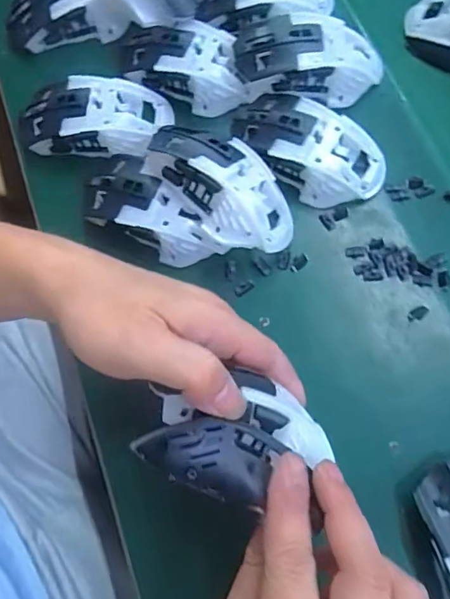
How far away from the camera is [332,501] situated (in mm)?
232

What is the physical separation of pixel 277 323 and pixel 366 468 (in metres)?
0.107

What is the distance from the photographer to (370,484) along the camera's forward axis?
0.315 meters

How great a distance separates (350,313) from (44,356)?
0.860 ft

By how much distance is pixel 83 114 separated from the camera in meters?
0.367

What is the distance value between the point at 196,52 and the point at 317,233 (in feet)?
0.541

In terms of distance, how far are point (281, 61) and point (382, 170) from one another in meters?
0.108

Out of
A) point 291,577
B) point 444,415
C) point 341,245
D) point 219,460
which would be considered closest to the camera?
point 291,577

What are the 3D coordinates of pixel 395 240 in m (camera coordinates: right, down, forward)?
(0.120, -0.042, 0.352)

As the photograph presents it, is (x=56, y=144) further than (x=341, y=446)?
Yes

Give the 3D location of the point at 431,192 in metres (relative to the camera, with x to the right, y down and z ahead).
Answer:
(0.150, -0.078, 0.360)

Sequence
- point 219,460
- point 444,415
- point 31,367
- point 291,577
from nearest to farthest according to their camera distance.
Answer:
1. point 291,577
2. point 219,460
3. point 444,415
4. point 31,367

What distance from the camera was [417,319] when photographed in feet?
1.114

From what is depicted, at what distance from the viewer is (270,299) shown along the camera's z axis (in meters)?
0.353

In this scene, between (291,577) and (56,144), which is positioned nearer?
(291,577)

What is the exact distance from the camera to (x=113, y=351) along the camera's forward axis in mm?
237

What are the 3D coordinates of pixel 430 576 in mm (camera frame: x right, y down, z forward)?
(119, 159, 298)

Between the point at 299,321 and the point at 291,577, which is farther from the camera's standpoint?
the point at 299,321

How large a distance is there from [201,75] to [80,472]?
0.338 metres

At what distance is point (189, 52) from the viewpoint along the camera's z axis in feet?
1.221

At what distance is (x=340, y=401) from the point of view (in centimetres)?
33.1

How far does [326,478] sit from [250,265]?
0.534 feet

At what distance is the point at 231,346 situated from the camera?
0.269 meters
